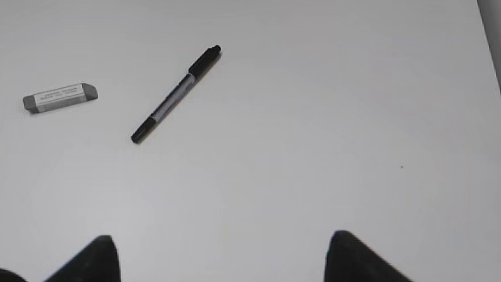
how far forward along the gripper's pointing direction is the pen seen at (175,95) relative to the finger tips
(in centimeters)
29.7

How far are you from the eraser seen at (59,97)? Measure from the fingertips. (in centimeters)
32.5

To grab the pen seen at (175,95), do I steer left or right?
left

